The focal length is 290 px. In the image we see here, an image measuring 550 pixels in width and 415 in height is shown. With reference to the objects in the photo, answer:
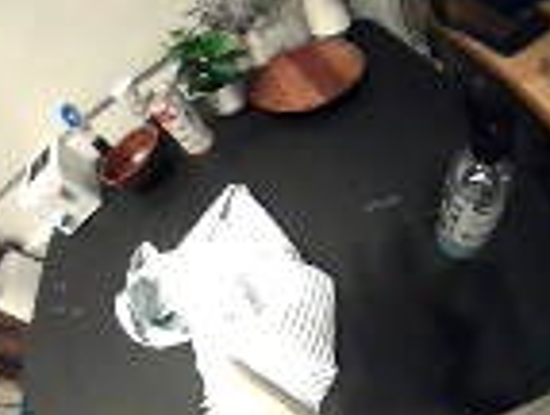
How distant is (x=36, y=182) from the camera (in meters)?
0.602

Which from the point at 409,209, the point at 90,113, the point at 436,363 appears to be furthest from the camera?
the point at 90,113

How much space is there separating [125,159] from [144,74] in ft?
0.921

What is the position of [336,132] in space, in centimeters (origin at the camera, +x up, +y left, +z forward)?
(14.2, -12.0, 56.6)

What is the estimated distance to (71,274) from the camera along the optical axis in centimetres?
62.5

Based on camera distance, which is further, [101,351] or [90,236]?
[90,236]

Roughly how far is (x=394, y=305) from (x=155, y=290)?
1.229 ft

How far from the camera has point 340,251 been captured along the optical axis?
43.6 centimetres

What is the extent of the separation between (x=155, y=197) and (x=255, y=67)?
1.418ft

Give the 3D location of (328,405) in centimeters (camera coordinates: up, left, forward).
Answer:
(-24.0, -8.1, 32.2)

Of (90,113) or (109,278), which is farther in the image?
(90,113)

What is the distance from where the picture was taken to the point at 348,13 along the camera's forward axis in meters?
0.678

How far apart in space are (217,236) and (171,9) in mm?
630

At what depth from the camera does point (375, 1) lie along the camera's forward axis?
30.36 inches

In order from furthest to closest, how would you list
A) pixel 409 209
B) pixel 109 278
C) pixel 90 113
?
pixel 90 113, pixel 109 278, pixel 409 209

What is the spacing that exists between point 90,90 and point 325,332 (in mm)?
912

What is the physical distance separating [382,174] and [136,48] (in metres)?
0.719

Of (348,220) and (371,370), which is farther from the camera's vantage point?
(348,220)

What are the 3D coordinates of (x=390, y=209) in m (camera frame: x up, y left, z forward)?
(-0.001, -0.175, 0.446)

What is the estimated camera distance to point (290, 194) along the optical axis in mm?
525

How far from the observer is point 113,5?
60.2cm

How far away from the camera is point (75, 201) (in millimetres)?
668

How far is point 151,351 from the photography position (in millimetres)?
435
